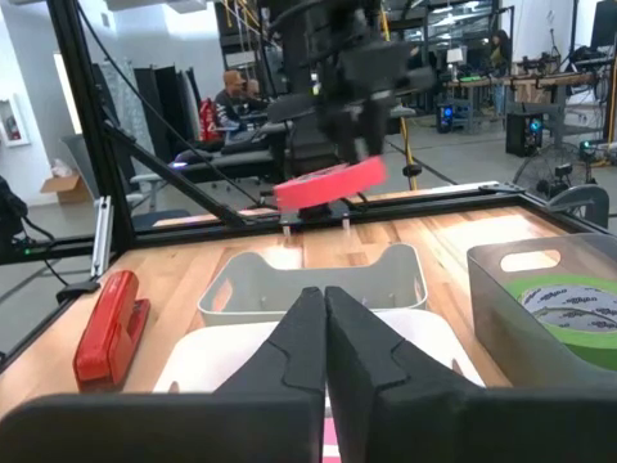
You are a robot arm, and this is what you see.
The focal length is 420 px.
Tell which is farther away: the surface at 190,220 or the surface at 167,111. the surface at 167,111
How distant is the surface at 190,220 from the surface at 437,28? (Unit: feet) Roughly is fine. 16 feet
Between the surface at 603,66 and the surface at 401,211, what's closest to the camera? the surface at 401,211
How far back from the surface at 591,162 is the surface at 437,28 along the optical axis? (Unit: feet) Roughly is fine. 3 feet
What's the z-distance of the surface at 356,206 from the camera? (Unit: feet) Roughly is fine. 3 feet
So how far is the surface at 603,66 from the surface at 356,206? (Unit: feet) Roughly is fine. 13 feet
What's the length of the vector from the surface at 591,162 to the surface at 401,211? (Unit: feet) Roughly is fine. 13 feet
